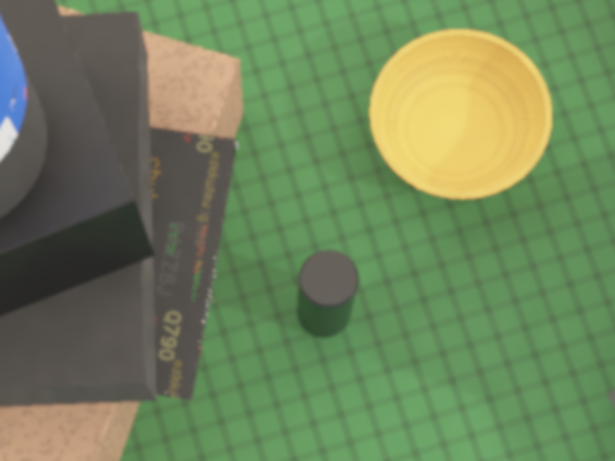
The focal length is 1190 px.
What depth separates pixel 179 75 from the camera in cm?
62.2

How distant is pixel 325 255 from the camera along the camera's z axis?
1.945 feet

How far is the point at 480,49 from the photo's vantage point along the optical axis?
2.246 ft

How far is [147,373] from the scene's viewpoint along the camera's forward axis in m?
0.521

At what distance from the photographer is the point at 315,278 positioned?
589mm

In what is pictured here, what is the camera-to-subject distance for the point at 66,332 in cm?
51.9

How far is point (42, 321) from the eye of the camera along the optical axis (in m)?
0.521

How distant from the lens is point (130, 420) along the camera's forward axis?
625 mm

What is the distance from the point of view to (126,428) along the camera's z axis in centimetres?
62.0
